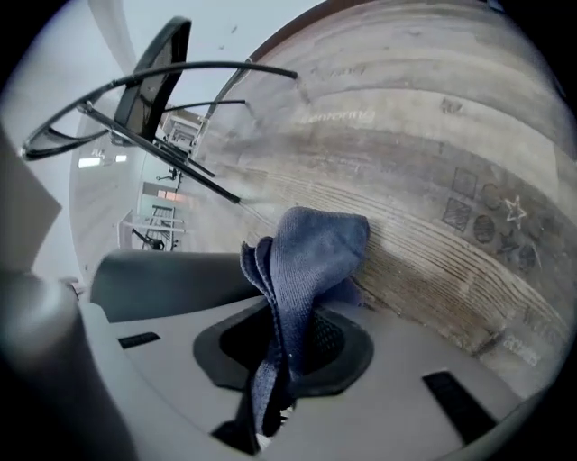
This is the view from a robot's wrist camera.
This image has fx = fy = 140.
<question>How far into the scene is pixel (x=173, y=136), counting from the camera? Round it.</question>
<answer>278 centimeters or so.</answer>
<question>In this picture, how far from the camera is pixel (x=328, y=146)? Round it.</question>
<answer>21 centimeters or so.</answer>
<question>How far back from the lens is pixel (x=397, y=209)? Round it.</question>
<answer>It's roughly 14 centimeters from the lens.</answer>
